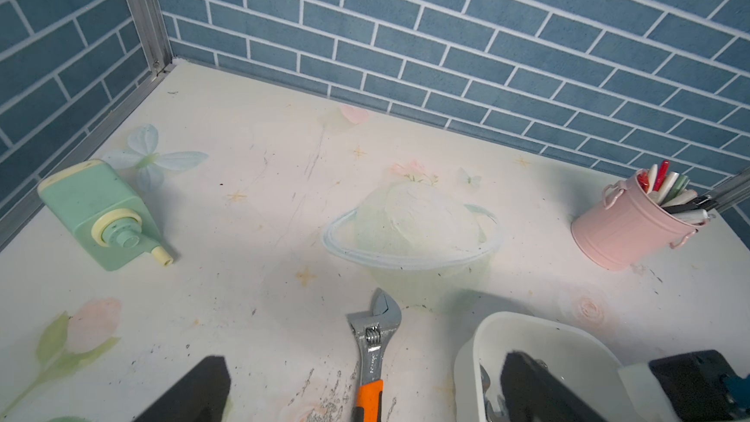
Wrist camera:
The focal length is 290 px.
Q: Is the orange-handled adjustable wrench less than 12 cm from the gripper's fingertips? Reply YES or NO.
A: NO
